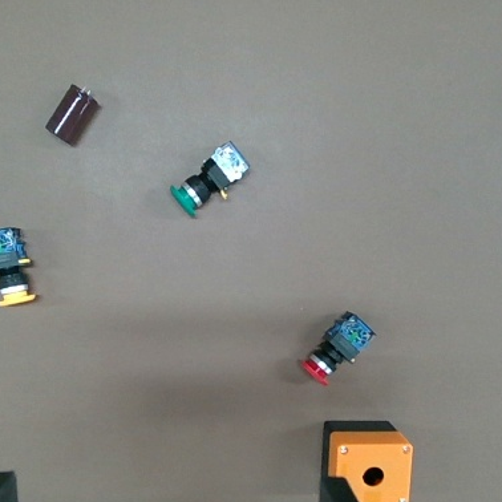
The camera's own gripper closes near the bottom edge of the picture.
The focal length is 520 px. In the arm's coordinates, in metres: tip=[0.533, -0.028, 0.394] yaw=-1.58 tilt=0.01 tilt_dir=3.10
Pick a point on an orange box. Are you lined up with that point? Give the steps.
Orange box: at (367, 453)
Going straight down, the gripper lands at: (193, 308)
Gap right in the image ≈ 0.176 m
Gap up in the image ≈ -0.142 m
Image right, in the arm's axes = (cos(yaw), sin(yaw)) = (cos(-1.58), sin(-1.58)) = (-0.009, -1.000)
Image up, in the arm's axes = (-sin(yaw), cos(yaw)) = (1.000, -0.009)
Move = gap right × image right + gap up × image up = 0.176 × (-0.009, -1.000) + (-0.142) × (1.000, -0.009) = (-0.144, -0.175) m
Target = tip + move = (0.533, -0.028) + (-0.144, -0.175) = (0.389, -0.203) m
Length of the move = √((-0.144)² + (-0.175)²) = 0.227 m
Lined up (within 0.02 m)? 0.227 ≥ 0.02, so no
